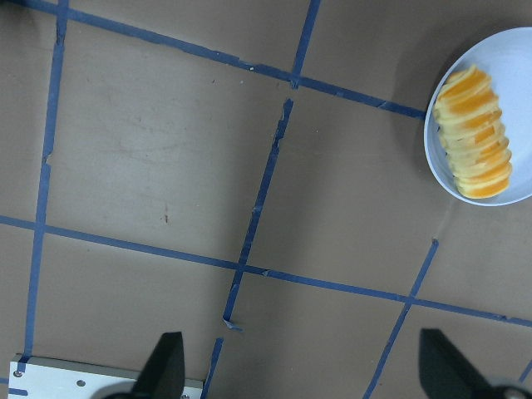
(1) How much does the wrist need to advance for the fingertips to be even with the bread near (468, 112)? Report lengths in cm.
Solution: 25.2 cm or so.
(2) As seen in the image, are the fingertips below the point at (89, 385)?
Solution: No.
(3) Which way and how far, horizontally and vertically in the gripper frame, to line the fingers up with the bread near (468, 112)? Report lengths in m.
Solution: Move the gripper 0.195 m right and 0.123 m up.
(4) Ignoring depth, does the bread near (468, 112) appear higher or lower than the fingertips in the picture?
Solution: The bread near (468, 112) is higher in the picture.
